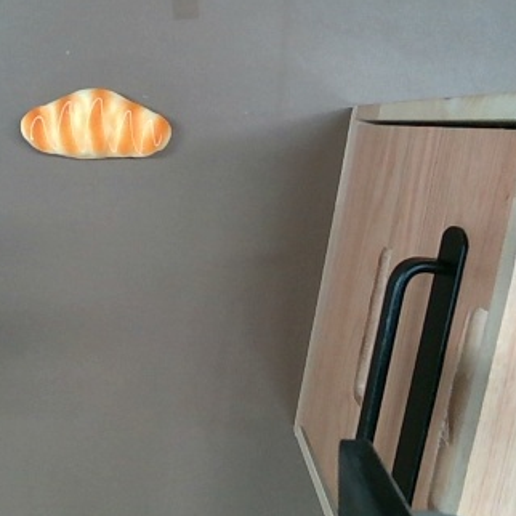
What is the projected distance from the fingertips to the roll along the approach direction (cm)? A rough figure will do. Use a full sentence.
Along where the gripper points, the separation between its tips and the roll is 41 cm.
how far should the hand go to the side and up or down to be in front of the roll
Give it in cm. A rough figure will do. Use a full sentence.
Along its own axes, the gripper should go toward the roll by 8 cm to the left and 7 cm up.
